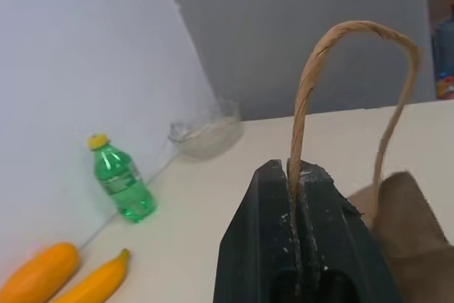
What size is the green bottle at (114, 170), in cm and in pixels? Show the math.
Physical size ≈ 16.4 cm
Edge pixels: (93, 135), (144, 217)
Size in pixels = √((144 - 93)² + (217 - 135)²) = 97 px
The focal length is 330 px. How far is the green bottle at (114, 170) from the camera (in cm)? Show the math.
Distance from the camera = focal length · physical size / size in pixels = 330 · 16.4 / 97 = 55.8 cm
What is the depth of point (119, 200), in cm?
54.5
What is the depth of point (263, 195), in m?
0.07
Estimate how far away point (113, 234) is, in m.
0.56
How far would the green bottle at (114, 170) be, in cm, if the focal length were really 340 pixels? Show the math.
Distance from the camera = focal length · physical size / size in pixels = 340 · 16.4 / 97 = 57.5 cm
